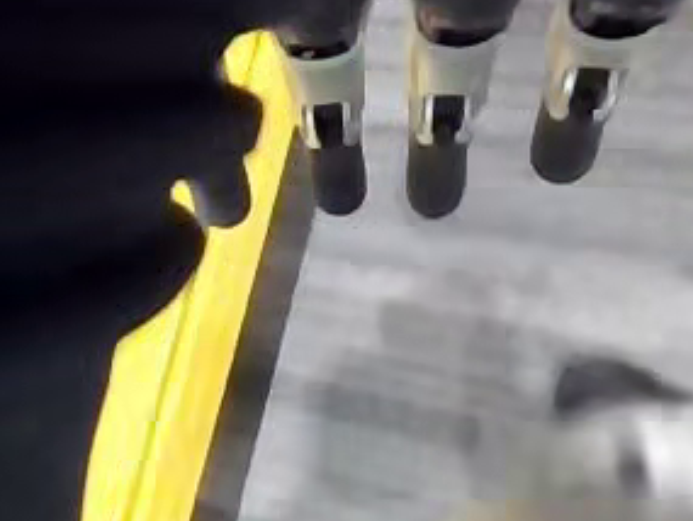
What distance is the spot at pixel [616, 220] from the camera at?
Roughly 59.4cm.

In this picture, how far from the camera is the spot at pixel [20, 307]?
Roughly 6.7cm.

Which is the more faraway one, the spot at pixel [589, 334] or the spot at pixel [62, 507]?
The spot at pixel [589, 334].

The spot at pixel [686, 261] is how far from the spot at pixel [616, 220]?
Roughly 5.7cm.

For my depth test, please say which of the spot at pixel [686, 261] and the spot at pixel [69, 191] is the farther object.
The spot at pixel [686, 261].

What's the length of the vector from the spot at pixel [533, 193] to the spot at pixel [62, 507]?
Roughly 55.6cm.

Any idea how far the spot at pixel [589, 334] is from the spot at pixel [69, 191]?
Roughly 55.6cm.

